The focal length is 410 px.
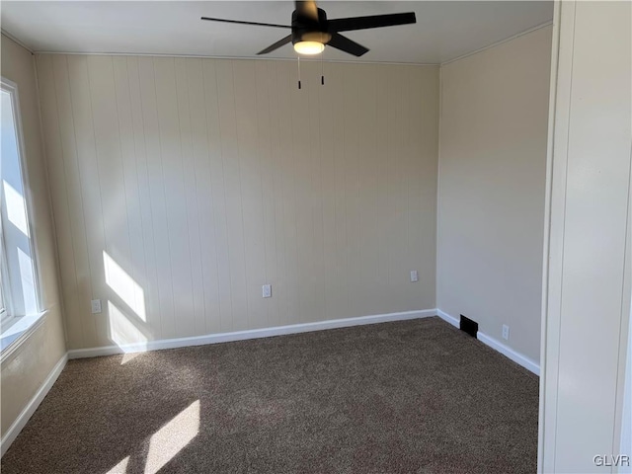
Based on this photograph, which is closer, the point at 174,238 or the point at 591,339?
the point at 591,339

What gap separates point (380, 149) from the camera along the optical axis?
382 cm

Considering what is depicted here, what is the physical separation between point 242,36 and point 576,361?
9.00ft

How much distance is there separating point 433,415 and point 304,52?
223 cm

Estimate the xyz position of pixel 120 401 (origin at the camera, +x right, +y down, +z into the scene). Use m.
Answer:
(-1.31, 1.11, 2.76)

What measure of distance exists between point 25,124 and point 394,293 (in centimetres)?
333

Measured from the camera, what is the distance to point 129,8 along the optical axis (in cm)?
230

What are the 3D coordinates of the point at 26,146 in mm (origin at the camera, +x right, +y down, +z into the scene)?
(-2004, -625, 2842)

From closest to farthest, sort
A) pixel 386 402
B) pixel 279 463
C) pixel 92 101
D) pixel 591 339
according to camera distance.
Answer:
pixel 591 339 → pixel 279 463 → pixel 386 402 → pixel 92 101

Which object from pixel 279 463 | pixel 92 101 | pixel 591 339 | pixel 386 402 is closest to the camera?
pixel 591 339

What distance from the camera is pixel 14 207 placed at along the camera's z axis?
2.79m

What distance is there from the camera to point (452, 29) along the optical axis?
279cm

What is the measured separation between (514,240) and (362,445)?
1880 mm

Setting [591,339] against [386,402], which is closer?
[591,339]

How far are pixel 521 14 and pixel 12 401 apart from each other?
150 inches

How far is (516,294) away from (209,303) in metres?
2.53

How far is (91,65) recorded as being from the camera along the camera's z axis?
317 centimetres

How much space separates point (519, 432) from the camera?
2.31m

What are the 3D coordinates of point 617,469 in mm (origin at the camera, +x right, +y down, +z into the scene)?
(655, 505, 892)

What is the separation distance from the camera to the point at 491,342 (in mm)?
3430

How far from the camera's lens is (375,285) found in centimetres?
401

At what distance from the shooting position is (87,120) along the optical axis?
3225 mm

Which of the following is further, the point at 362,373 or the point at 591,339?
the point at 362,373
